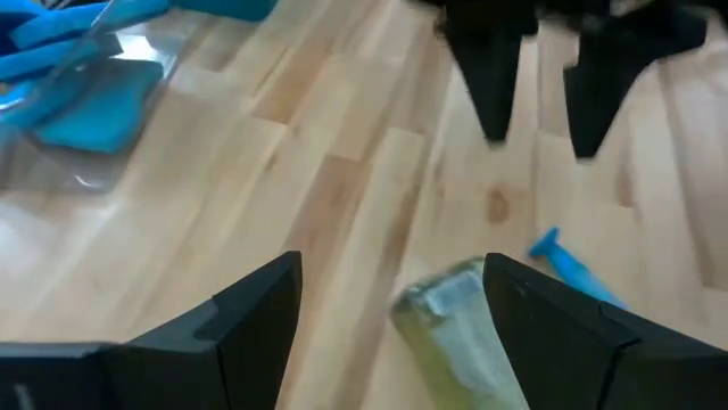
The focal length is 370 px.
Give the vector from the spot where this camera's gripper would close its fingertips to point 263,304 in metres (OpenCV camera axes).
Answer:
(-0.031, 0.000, -0.037)

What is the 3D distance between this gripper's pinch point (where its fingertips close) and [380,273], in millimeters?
167

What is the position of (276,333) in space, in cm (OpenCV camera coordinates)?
(-2.0, 2.8, 8.3)

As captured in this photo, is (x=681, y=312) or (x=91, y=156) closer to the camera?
(x=681, y=312)

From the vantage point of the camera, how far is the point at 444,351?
18.6 centimetres

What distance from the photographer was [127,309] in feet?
0.812

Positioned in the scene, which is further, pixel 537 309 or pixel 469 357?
pixel 469 357

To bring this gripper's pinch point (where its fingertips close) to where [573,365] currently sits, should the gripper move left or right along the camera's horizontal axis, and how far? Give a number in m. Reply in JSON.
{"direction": "right", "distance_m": 0.029}

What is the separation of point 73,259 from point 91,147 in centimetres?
9.2

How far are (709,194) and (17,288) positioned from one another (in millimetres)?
567

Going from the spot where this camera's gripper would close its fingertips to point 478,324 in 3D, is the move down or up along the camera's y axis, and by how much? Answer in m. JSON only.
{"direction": "down", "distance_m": 0.041}

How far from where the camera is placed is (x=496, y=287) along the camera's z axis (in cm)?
9.9

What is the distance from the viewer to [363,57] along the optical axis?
1.335 feet

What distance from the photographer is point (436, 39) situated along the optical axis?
17.07 inches

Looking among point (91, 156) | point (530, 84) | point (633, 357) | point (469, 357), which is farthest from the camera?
point (530, 84)

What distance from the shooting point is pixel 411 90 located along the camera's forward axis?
0.383m

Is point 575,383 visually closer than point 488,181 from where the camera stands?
Yes

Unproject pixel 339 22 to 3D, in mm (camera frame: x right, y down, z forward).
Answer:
(-32, -222, 440)

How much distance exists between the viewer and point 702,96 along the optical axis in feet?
1.357

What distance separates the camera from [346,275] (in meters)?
0.271

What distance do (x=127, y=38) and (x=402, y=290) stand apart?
40.0 cm

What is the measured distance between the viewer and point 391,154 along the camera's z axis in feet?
1.102

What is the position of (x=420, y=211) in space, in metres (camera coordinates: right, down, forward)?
(0.044, 0.003, 0.305)

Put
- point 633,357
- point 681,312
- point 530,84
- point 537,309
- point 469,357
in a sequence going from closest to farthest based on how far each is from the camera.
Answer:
1. point 633,357
2. point 537,309
3. point 469,357
4. point 681,312
5. point 530,84

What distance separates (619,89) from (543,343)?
0.730 ft

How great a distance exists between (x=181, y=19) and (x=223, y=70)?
0.352 feet

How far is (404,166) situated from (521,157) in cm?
11.3
